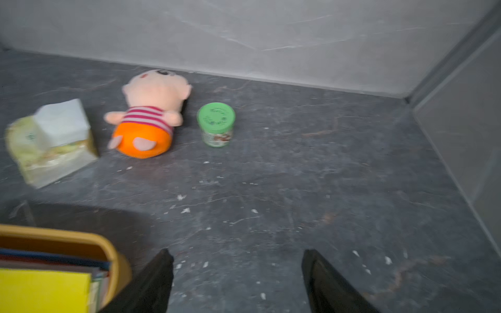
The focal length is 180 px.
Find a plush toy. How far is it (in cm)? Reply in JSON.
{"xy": [155, 91], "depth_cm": 30.5}
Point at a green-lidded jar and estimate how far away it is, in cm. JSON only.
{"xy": [216, 113], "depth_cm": 33.0}
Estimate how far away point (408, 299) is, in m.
0.241
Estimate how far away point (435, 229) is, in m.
0.298
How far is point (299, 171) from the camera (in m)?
0.338
